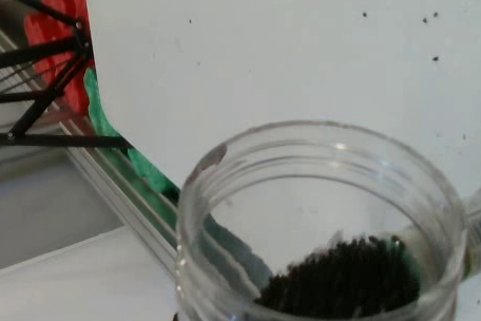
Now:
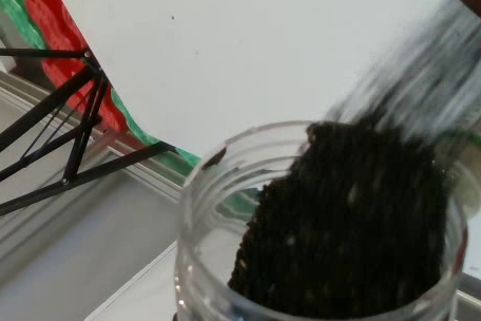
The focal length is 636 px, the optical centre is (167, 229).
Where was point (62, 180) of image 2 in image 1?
[8, 133]
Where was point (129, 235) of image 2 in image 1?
[48, 214]
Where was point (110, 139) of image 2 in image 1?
[64, 117]
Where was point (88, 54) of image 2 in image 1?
[79, 25]
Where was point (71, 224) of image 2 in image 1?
out of view
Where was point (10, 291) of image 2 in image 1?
out of view
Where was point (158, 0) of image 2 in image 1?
[183, 0]
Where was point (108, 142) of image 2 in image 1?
[61, 118]
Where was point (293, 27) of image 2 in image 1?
[306, 76]
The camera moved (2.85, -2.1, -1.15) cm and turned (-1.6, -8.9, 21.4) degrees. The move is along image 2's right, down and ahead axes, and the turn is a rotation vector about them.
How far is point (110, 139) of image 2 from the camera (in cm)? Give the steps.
Match in image 1: (64, 117)
Lens distortion: small
With the camera's turn undone = (64, 117) rotated by (1.6, 8.9, -21.4) degrees = (125, 128)
Shift in x = 125 − 110 = 15 px
Pixels from centre = 125 − 167 = -42 px
Depth = (focal length × move right − pixels from centre × move ahead) ÷ shift = (636 × 2.85 − (-42) × (-1.15)) ÷ 15 = (1812.6 − 48.3) ÷ 15 = 1764.3 ÷ 15 = 117.6 cm
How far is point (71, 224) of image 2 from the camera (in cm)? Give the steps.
Match in image 1: out of view, so can't triangulate
Depth ≈ 113.2 cm
